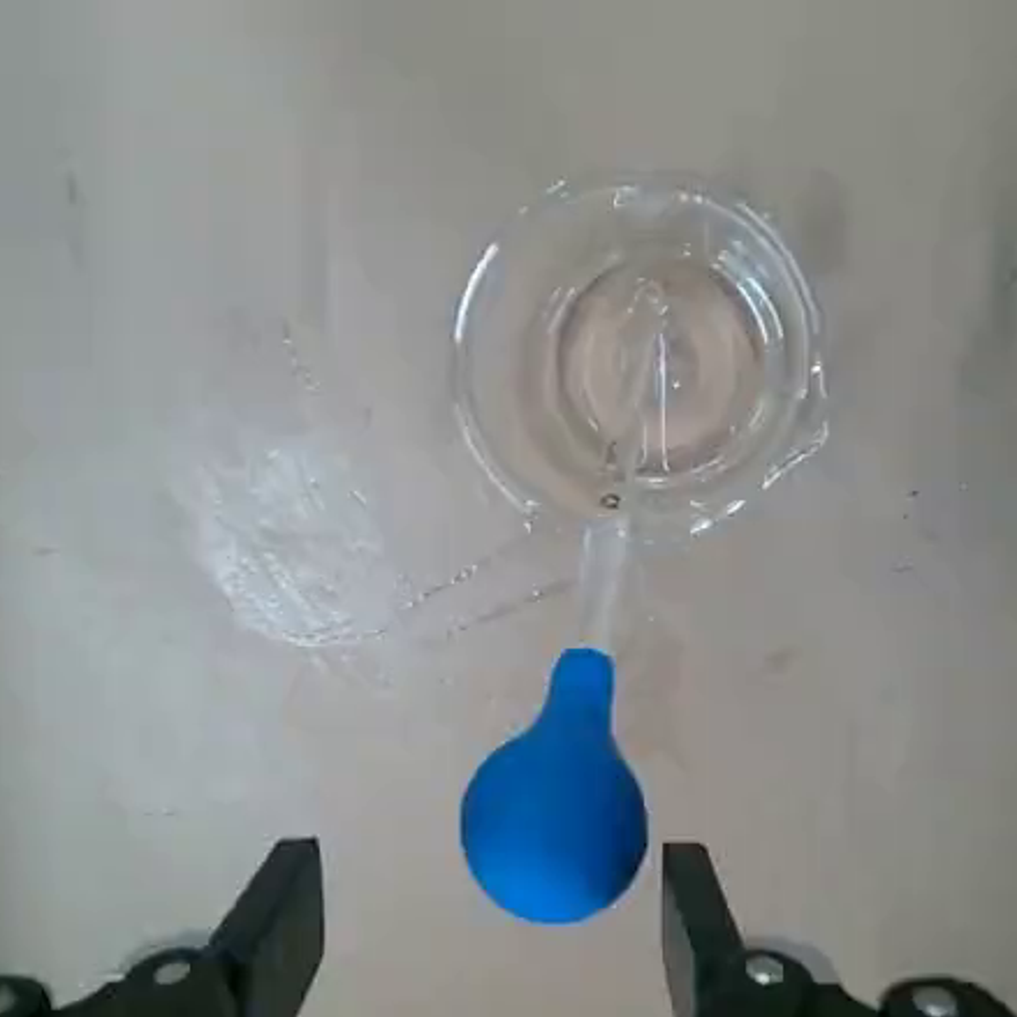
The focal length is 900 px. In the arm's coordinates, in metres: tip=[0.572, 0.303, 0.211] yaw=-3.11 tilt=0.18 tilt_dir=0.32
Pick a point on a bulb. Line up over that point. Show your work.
Bulb: at (554, 816)
Spot straight below the gripper: (496, 874)
Gap right in the image ≈ 0.010 m
Gap up in the image ≈ 0.013 m
Image right, in the arm's axes = (cos(yaw), sin(yaw)) = (cos(-3.11), sin(-3.11)) = (-1.000, -0.032)
Image up, in the arm's axes = (-sin(yaw), cos(yaw)) = (0.032, -1.000)
Move = gap right × image right + gap up × image up = 0.010 × (-1.000, -0.032) + 0.013 × (0.032, -1.000) = (-0.010, -0.013) m
Goal = tip + move = (0.572, 0.303) + (-0.010, -0.013) = (0.562, 0.290) m
Length of the move = √((-0.010)² + (-0.013)²) = 0.016 m
Lined up before moving (within 0.02 m)? 0.016 < 0.02, so yes
